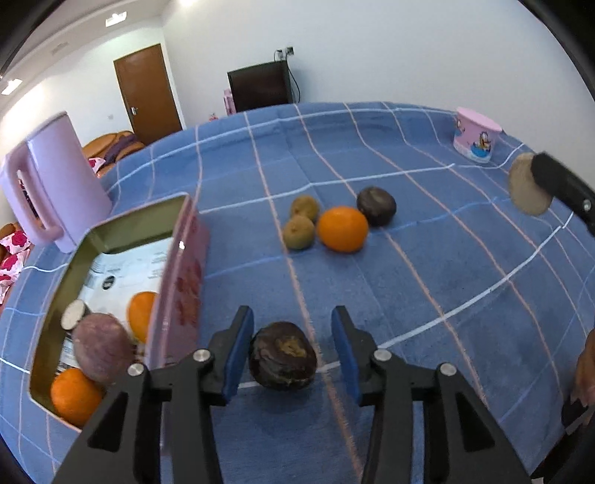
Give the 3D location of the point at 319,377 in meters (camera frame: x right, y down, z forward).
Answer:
(0.016, 0.069, 0.114)

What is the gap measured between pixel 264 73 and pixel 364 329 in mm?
1789

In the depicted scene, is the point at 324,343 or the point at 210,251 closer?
the point at 324,343

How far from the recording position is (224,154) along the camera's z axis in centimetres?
32.3

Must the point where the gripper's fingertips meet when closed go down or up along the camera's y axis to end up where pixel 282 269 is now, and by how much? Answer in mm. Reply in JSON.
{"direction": "up", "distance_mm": 23}

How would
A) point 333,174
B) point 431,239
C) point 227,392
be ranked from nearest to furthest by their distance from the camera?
point 227,392 < point 431,239 < point 333,174

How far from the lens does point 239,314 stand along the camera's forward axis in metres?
0.107

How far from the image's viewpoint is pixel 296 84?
4.091ft

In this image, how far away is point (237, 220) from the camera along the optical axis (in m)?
0.220

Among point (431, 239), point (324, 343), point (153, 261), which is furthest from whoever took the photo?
point (153, 261)

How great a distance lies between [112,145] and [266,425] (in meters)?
3.735

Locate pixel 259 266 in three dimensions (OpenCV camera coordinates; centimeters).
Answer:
(-2.5, 0.9, 17.6)

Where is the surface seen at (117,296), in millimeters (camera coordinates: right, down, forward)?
(-166, 40, 169)

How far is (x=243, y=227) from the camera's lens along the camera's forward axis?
212 mm

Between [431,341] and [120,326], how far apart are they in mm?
202

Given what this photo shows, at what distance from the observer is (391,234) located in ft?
0.606

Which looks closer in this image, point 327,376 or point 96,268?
point 327,376

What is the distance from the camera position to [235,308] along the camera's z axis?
15.2 centimetres

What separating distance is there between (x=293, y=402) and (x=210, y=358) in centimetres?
6.2

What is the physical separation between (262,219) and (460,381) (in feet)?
0.660

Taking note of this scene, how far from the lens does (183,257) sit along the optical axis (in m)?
0.145

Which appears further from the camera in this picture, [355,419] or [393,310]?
[393,310]

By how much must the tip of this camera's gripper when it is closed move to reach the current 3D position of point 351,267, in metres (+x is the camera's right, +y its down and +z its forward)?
(0.046, -0.025, 0.035)

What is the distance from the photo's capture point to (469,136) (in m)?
0.274

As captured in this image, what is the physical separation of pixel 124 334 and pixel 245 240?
0.129 m

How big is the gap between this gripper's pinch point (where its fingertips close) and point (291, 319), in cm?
1.4

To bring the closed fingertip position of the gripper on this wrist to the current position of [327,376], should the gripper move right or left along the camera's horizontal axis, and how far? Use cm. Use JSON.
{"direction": "right", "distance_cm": 2.1}
